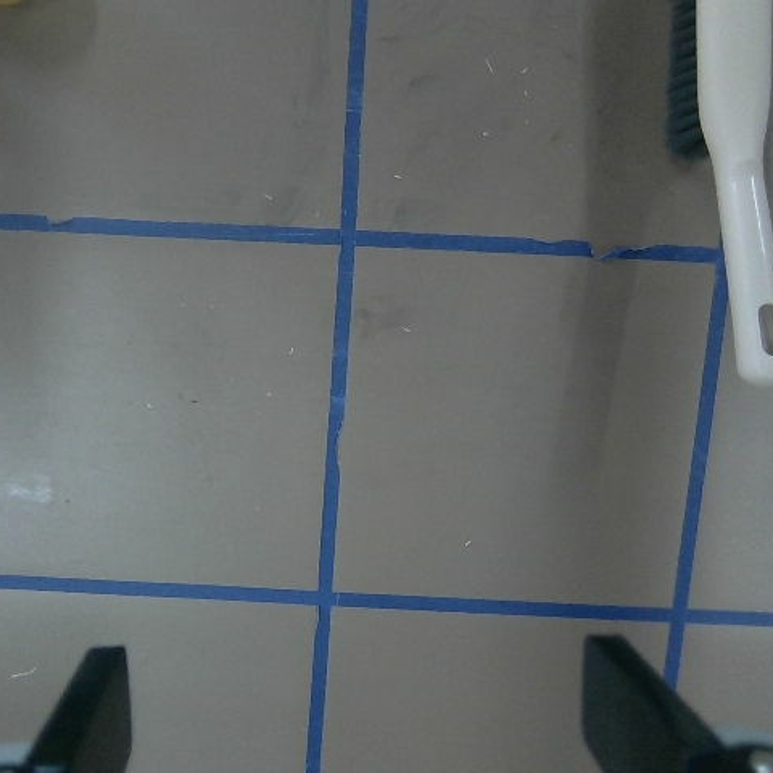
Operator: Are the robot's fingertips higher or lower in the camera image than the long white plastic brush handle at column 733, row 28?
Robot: Lower
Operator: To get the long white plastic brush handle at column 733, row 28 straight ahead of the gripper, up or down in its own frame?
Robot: Up
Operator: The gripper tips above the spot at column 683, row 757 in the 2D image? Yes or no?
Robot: Yes
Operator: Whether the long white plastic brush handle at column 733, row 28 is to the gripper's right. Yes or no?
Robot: Yes
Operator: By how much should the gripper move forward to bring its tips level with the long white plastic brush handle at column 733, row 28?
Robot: About 26.4 centimetres
